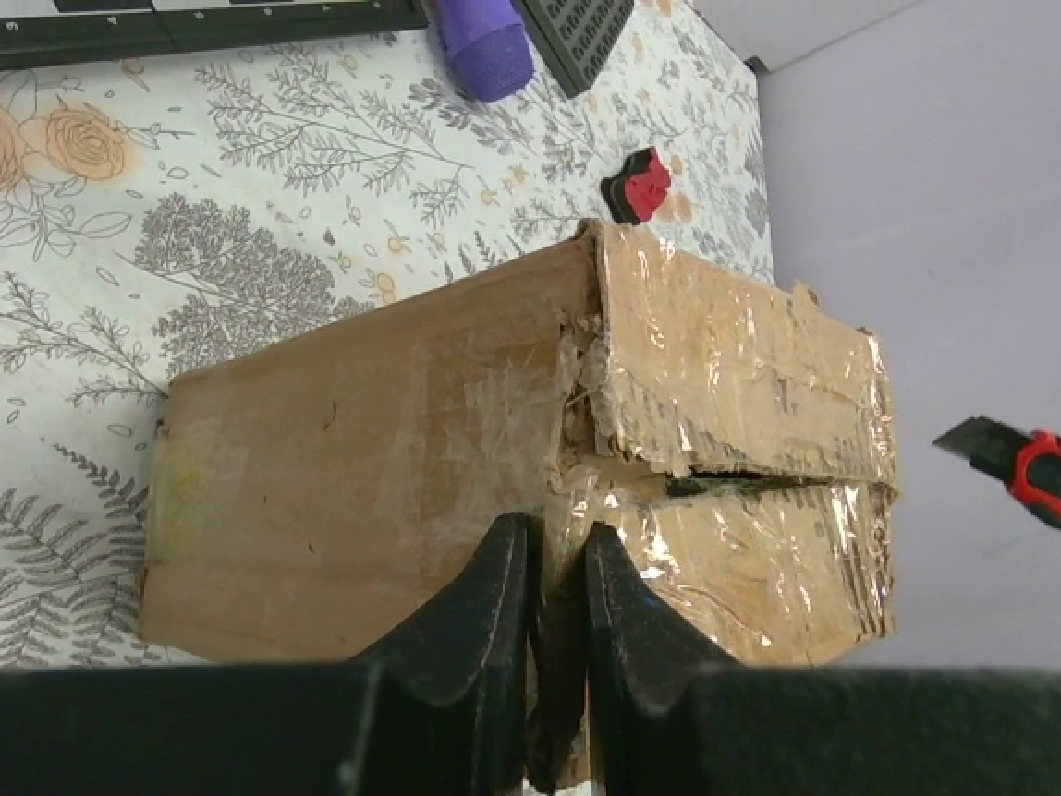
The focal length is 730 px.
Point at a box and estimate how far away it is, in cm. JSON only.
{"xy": [631, 386], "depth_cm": 13.9}
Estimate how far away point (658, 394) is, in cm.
14.6
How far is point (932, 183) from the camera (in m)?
0.766
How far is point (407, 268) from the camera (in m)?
0.393
